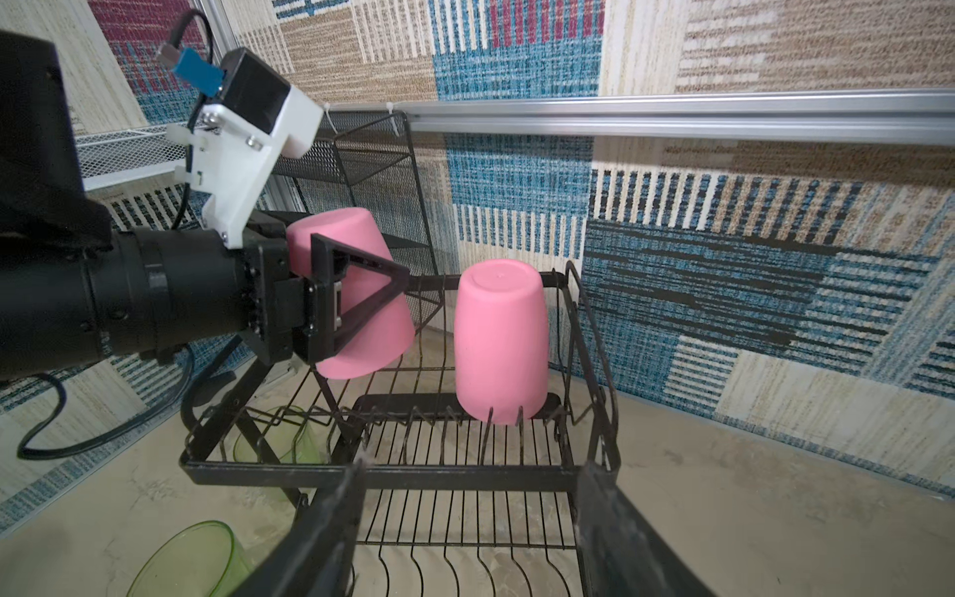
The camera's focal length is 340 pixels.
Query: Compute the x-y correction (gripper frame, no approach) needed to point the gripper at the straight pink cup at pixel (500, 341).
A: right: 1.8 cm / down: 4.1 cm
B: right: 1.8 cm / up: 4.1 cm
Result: A
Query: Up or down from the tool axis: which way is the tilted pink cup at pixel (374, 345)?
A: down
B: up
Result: A
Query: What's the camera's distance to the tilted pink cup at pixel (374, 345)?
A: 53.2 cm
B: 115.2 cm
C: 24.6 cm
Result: C
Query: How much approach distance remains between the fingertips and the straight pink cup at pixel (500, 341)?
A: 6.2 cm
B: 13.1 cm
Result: B
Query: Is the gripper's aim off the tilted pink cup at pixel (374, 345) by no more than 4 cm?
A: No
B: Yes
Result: A
